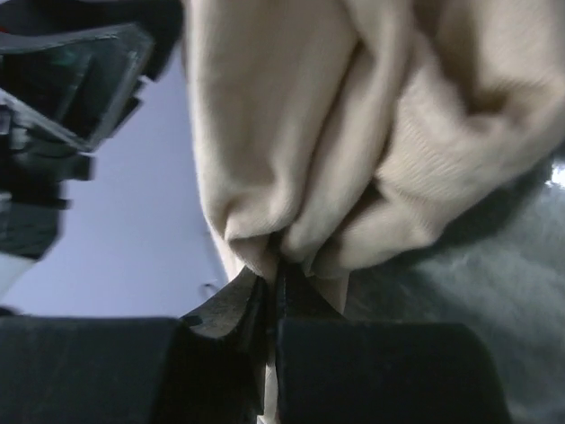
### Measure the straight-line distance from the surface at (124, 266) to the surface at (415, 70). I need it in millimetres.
~894 mm

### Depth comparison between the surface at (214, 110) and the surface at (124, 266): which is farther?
The surface at (124, 266)

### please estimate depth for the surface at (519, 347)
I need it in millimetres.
~76 mm

